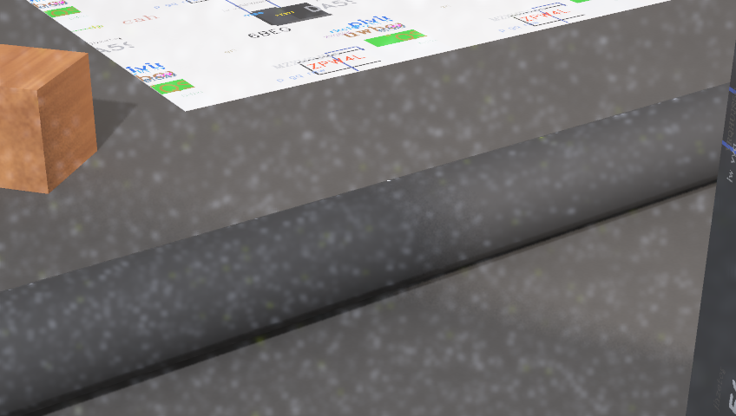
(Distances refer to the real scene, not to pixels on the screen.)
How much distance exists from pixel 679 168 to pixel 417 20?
0.570ft

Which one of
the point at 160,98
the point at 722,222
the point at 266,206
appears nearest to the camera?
the point at 722,222

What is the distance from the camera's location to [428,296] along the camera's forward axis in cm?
31.1

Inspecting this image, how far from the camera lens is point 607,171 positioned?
0.33m

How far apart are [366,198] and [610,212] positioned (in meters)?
0.07

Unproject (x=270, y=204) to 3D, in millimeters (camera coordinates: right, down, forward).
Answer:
(-26, -1, 355)

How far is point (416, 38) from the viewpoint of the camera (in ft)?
1.56

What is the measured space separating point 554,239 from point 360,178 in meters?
0.06

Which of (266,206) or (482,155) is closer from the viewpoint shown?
(482,155)

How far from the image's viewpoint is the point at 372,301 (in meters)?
0.31

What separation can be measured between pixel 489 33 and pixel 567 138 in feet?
0.51

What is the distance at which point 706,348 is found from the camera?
8.36 inches

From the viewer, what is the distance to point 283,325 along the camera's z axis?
0.29 meters

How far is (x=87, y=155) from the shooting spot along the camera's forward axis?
14.96 inches

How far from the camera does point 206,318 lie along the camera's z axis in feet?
0.90

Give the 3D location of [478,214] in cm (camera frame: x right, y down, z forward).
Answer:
(2.6, 0.2, 30.9)

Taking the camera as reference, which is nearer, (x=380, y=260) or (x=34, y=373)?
(x=34, y=373)

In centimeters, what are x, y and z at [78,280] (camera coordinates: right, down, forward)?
(-5.8, 1.4, 26.6)

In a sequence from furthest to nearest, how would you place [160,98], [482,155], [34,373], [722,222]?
[160,98] > [482,155] > [34,373] > [722,222]

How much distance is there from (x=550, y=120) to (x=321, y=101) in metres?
0.07

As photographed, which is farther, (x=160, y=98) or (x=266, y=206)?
(x=160, y=98)

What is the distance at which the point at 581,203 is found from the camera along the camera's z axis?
0.33 metres

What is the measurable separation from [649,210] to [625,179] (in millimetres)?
24
